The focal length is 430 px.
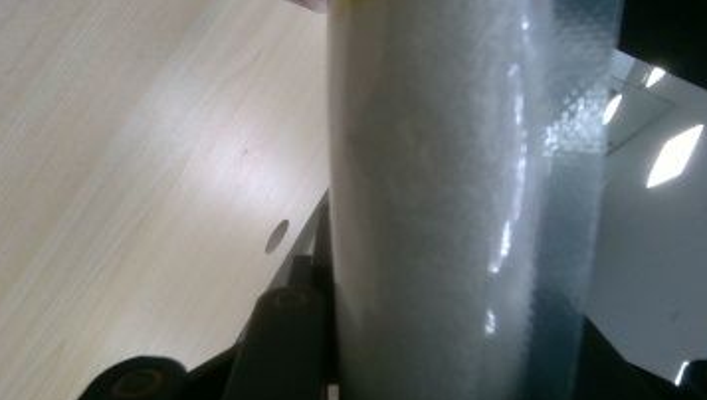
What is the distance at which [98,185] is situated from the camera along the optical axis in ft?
0.789

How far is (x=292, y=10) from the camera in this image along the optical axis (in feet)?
1.093

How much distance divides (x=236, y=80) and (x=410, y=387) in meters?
0.291

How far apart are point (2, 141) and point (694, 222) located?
71.93 inches

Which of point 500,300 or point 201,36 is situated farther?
point 201,36

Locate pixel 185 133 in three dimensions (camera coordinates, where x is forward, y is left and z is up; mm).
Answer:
(290, 114, 45)

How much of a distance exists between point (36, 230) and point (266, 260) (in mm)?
370

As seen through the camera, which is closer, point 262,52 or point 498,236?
point 498,236

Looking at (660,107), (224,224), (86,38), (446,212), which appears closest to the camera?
(446,212)

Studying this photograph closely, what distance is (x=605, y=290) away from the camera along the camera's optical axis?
1.612 metres

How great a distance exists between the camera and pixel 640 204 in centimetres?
159.9

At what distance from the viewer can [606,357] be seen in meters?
0.067

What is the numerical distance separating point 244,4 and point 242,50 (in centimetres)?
3.2

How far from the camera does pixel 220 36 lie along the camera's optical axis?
0.900 ft

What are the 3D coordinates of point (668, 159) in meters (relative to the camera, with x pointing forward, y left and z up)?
(1.569, -1.148, 0.148)

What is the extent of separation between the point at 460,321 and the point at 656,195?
6.099 ft

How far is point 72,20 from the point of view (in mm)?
181

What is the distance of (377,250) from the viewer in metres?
0.062

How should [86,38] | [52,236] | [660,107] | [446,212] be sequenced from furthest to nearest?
[660,107] → [52,236] → [86,38] → [446,212]

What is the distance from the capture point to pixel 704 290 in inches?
54.38

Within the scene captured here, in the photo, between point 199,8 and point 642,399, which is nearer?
point 642,399

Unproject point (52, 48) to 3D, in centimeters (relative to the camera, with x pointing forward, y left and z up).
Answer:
(17.9, 12.6, 6.4)
